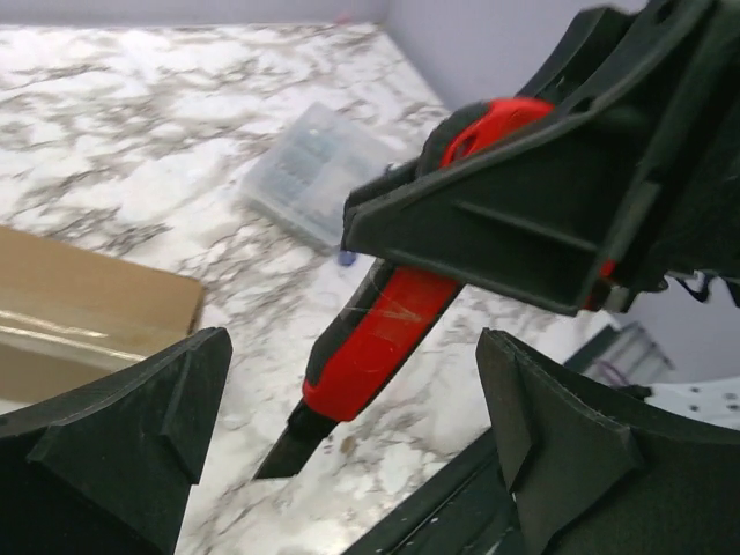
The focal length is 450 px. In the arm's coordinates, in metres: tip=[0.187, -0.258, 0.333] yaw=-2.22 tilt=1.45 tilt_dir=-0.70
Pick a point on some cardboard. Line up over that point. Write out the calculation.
Cardboard: at (83, 312)
Going straight down, the gripper lands at: (323, 373)
Error right in the picture ≈ -0.110 m
Error up in the picture ≈ 0.059 m
Picture right, in the arm's axes = (cos(yaw), sin(yaw)) = (cos(-2.22), sin(-2.22)) = (-0.605, -0.797)
Picture up, in the arm's axes = (-sin(yaw), cos(yaw)) = (0.797, -0.605)
Move = error right × picture right + error up × picture up = -0.110 × (-0.605, -0.797) + 0.059 × (0.797, -0.605) = (0.114, 0.052) m
New position = tip + move = (0.187, -0.258) + (0.114, 0.052) = (0.301, -0.206) m
Distance to move = √(0.114² + 0.052²) = 0.125 m
Lined up before moving (within 0.02 m)? 0.125 ≥ 0.02, so no
